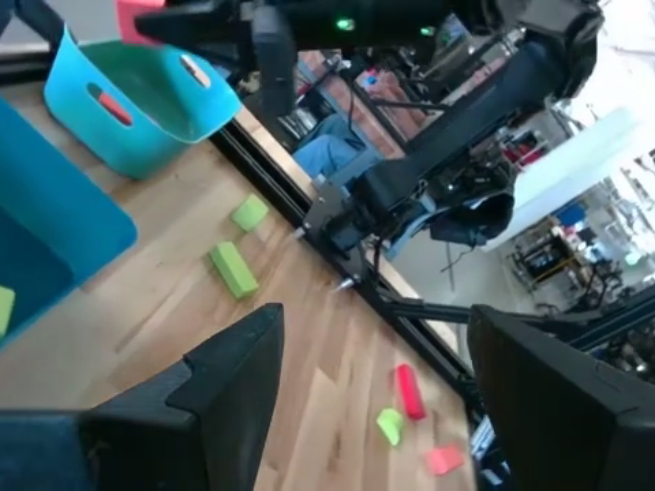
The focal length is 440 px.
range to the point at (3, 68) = 40 centimeters
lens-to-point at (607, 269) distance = 405 centimeters
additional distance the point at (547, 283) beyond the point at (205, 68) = 370 centimeters
